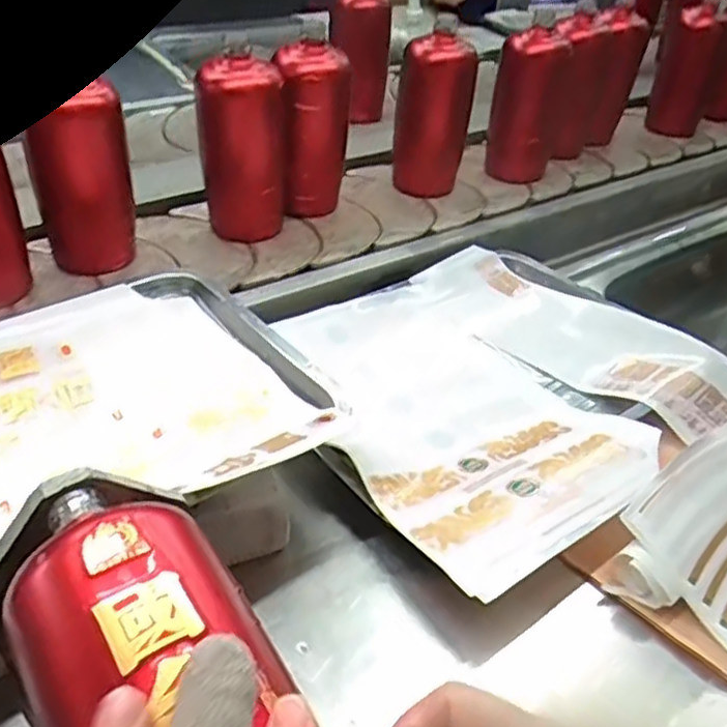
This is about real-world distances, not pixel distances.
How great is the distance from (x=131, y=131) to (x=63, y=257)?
415 millimetres

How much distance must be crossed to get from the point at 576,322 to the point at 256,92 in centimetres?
36.6

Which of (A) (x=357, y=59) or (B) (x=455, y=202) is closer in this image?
(B) (x=455, y=202)

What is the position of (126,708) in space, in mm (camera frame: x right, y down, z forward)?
(-73, 106, 215)

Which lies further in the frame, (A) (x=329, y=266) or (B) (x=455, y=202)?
(B) (x=455, y=202)

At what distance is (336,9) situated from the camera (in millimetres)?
1007

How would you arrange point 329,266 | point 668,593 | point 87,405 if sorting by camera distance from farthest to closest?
point 329,266 → point 87,405 → point 668,593

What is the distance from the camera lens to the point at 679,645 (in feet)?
1.289

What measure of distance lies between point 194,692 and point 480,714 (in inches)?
3.60

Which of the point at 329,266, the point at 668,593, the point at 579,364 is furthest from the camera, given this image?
the point at 329,266

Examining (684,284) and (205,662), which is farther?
(684,284)

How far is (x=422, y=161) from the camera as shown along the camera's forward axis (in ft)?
2.758

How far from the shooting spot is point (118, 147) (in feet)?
2.035

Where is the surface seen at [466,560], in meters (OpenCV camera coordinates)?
(0.058, 0.111, 0.394)

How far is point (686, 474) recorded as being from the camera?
459 mm

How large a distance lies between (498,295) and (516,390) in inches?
5.86

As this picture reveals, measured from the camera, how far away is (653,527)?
428 millimetres

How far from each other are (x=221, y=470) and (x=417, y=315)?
1.025ft

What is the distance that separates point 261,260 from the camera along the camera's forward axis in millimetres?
690

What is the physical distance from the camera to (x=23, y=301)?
2.077 feet

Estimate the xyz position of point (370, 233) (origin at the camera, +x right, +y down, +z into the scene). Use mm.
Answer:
(7, -141, 759)

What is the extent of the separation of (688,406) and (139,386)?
0.415 metres

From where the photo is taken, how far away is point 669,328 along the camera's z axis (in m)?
0.622
